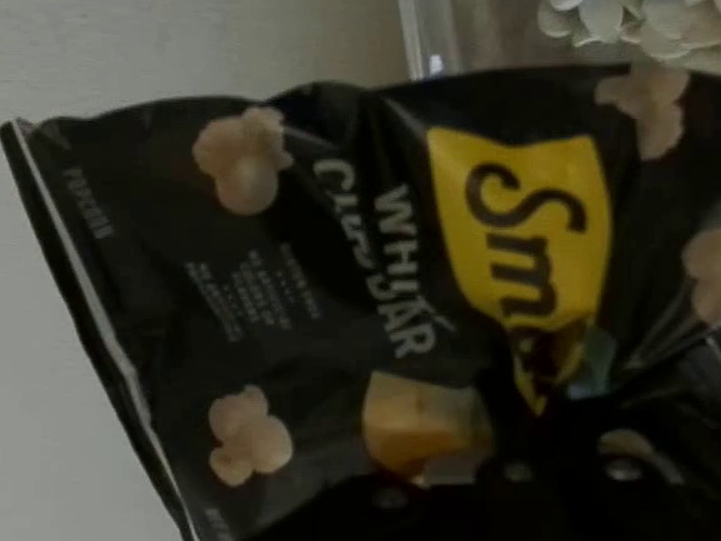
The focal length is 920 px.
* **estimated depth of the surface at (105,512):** 94.5 centimeters
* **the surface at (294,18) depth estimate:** 90.5 centimeters
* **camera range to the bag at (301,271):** 15.0 centimeters
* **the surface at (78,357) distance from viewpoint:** 81.3 centimeters
